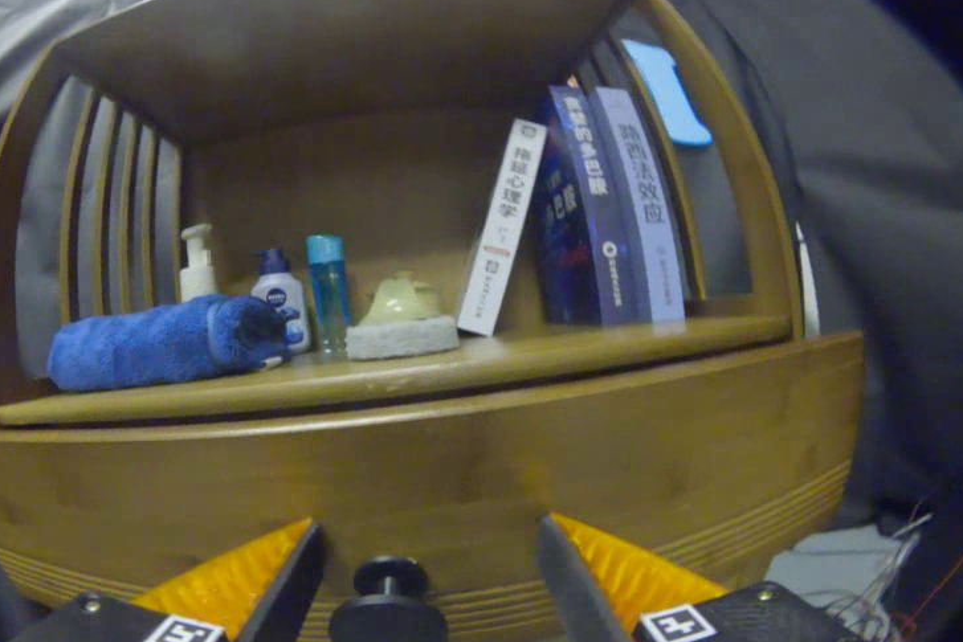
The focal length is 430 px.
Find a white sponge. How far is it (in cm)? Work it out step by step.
Location: (409, 336)
Edge pixels: (348, 344), (455, 331)
Apparent size = sqrt((455 - 348)^2 + (344 - 331)^2) = 108 px
Actual size: about 7.0 cm
Distance from the camera = focal length * actual size / apparent size = 430 * 7.0 / 108 = 27.9 cm
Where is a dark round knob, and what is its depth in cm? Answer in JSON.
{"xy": [386, 625], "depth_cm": 11.5}
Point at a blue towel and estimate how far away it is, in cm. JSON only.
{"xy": [209, 336], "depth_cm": 25.6}
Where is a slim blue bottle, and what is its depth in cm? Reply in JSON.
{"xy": [321, 244], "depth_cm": 44.5}
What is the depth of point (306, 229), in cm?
53.1
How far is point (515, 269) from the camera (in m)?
0.534
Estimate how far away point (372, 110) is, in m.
0.507
